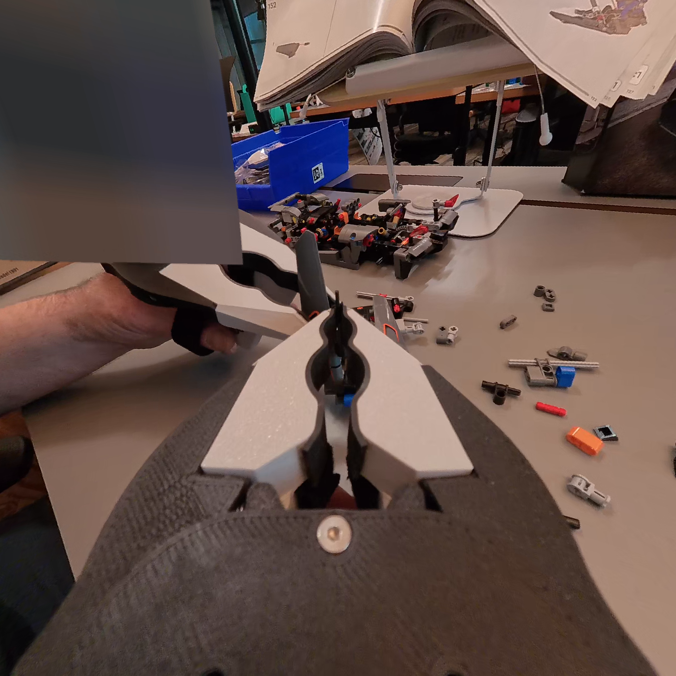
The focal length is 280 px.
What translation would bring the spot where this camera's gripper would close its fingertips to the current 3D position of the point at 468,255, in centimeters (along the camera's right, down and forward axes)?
(15.4, -8.3, 18.3)

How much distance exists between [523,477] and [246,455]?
0.062 m

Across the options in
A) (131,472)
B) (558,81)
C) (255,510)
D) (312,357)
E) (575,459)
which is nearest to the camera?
(255,510)

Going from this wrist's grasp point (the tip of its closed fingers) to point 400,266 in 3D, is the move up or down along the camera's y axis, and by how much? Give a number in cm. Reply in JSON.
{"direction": "up", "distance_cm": 6.3}

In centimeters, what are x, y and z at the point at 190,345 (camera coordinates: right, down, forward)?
(-10.6, 0.5, 20.4)

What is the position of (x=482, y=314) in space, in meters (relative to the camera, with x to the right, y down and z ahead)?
(0.132, -0.021, 0.260)

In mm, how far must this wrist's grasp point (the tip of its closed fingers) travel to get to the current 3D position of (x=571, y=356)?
181

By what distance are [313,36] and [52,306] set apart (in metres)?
0.425

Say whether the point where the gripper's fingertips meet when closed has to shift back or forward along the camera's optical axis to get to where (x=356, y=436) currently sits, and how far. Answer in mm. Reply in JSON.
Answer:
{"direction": "back", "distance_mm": 81}

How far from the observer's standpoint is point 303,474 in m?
0.073

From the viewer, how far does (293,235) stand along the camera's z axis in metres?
0.415

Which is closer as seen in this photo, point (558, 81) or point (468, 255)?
point (558, 81)

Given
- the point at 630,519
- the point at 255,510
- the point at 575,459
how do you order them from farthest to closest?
the point at 575,459
the point at 630,519
the point at 255,510

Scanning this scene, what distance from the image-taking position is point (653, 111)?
319 millimetres

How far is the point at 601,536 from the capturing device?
136 millimetres

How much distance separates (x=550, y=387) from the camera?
19.7cm

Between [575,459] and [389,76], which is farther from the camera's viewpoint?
[389,76]

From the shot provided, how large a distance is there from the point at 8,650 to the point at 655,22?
67.5 centimetres

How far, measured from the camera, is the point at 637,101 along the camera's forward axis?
1.059 ft

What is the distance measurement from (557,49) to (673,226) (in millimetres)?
226

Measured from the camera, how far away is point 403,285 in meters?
0.313

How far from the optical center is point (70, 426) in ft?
0.799

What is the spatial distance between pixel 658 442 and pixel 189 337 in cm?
29.4

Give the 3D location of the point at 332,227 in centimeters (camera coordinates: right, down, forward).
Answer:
(-0.8, -15.3, 39.4)

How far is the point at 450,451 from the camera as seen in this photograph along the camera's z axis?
6.8 cm

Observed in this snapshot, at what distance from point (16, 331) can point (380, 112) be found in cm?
45.3

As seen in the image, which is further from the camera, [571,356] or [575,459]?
[571,356]
